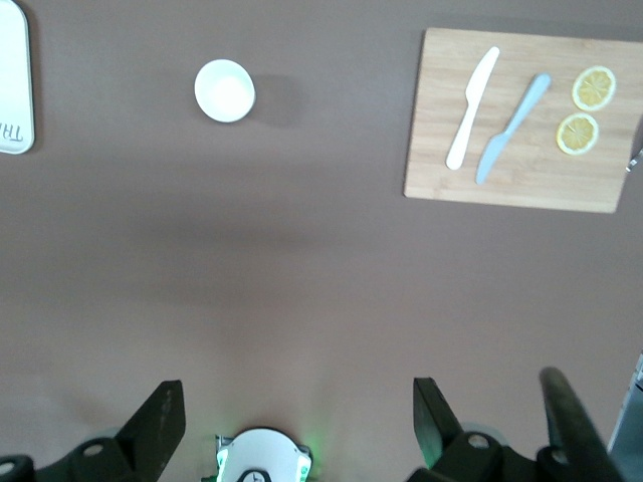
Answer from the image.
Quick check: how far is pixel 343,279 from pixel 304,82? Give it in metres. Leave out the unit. 0.318
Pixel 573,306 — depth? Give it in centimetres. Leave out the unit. 66.4
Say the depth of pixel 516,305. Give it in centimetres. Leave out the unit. 66.7
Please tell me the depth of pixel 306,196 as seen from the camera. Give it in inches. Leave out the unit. 24.5
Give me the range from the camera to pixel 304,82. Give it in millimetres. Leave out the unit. 574
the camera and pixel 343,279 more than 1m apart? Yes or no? No
